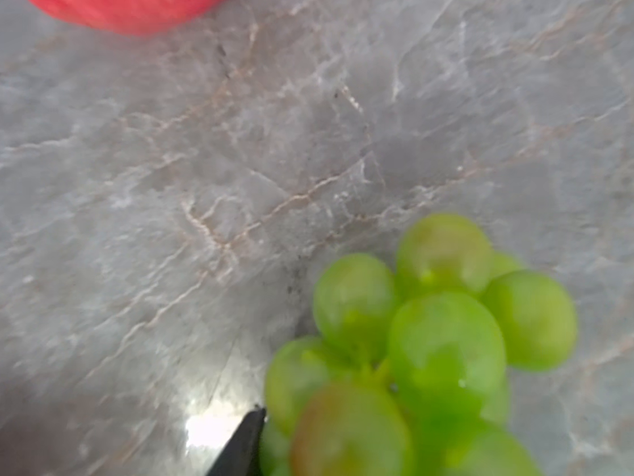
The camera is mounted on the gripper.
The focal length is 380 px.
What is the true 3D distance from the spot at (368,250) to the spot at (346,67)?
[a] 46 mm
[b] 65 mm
a

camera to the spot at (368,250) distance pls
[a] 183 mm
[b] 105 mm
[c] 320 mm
b

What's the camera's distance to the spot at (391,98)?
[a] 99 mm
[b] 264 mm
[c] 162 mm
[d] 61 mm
a

